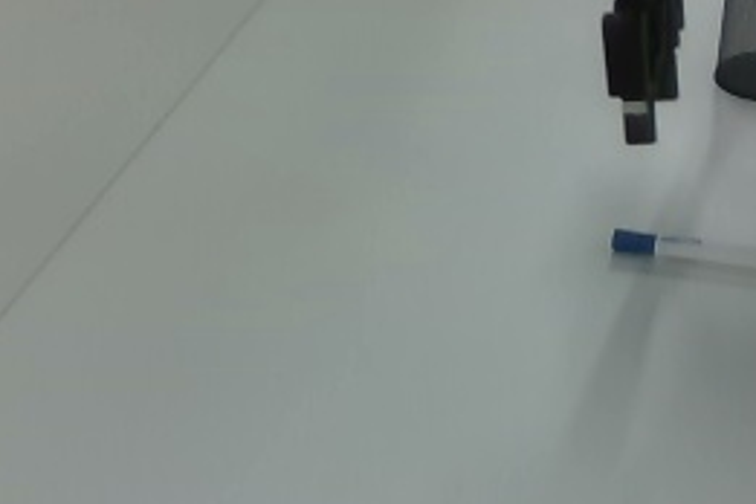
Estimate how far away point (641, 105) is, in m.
1.21
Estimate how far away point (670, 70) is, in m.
1.28
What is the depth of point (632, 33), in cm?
117.0
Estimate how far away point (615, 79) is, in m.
1.19
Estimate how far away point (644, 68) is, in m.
1.18
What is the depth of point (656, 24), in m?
1.21
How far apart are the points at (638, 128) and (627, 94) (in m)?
0.04
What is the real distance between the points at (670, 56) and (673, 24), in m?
0.03
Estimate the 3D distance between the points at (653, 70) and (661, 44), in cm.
1.8
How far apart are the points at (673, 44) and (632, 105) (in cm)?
8.6
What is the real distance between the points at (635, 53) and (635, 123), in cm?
6.1
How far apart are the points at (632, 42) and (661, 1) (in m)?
0.05
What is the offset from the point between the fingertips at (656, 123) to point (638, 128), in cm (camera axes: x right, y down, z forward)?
-2.2, 1.0, -4.6
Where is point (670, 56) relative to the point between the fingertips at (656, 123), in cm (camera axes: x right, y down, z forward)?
1.3, -4.9, 1.0
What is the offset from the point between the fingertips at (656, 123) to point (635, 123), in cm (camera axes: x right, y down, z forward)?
-2.4, 0.6, -4.7
